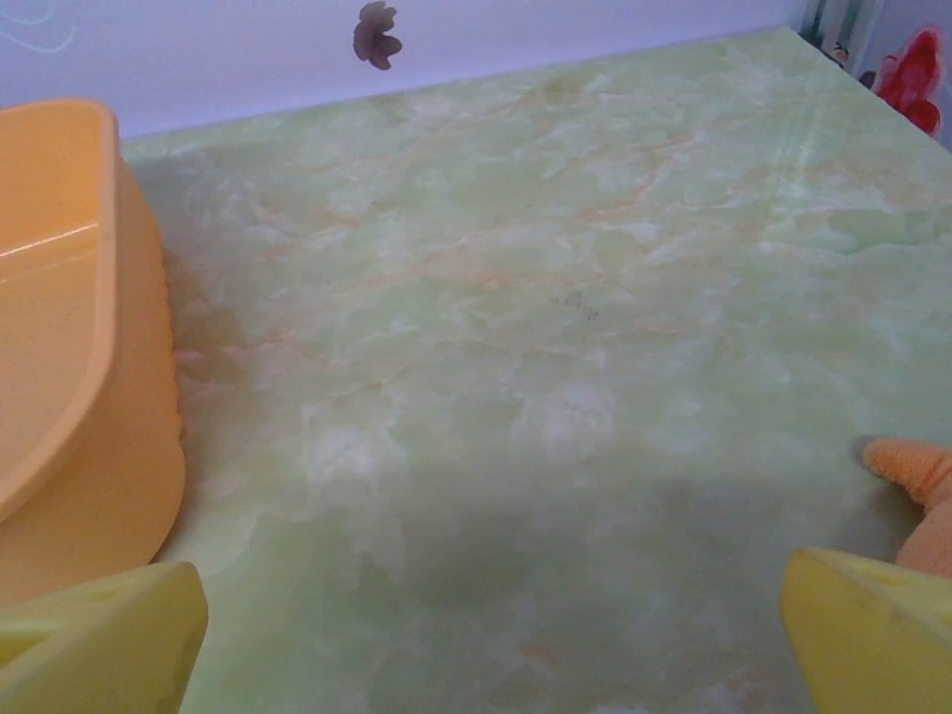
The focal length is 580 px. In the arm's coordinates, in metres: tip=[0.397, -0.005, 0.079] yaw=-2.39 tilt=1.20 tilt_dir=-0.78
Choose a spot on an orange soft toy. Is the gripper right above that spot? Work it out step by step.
Orange soft toy: at (914, 464)
Going straight down, the gripper lands at: (522, 695)
Offset right in the image ~ 0.111 m
Offset up in the image ~ 0.048 m
Image right, in the arm's axes = (cos(yaw), sin(yaw)) = (cos(-2.39), sin(-2.39)) = (-0.731, -0.683)
Image up, in the arm's axes = (-sin(yaw), cos(yaw)) = (0.683, -0.731)
Move = offset right * image right + offset up * image up = 0.111 * (-0.731, -0.683) + 0.048 * (0.683, -0.731) = (-0.048, -0.111) m
New position = tip + move = (0.397, -0.005) + (-0.048, -0.111) = (0.349, -0.116) m
Length of the move = sqrt((-0.048)**2 + (-0.111)**2) = 0.121 m
Lined up (within 0.02 m)? 0.121 >= 0.02, so no
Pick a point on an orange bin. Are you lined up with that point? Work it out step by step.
Orange bin: at (91, 452)
Going straight down, the gripper lands at: (522, 695)
Offset right in the image ~ -0.095 m
Offset up in the image ~ 0.041 m
Image right, in the arm's axes = (cos(yaw), sin(yaw)) = (cos(-2.39), sin(-2.39)) = (-0.731, -0.683)
Image up, in the arm's axes = (-sin(yaw), cos(yaw)) = (0.683, -0.731)
Move = offset right * image right + offset up * image up = -0.095 * (-0.731, -0.683) + 0.041 * (0.683, -0.731) = (0.097, 0.035) m
New position = tip + move = (0.397, -0.005) + (0.097, 0.035) = (0.494, 0.030) m
Length of the move = sqrt(0.097**2 + 0.035**2) = 0.103 m
Lined up (within 0.02 m)? 0.103 >= 0.02, so no
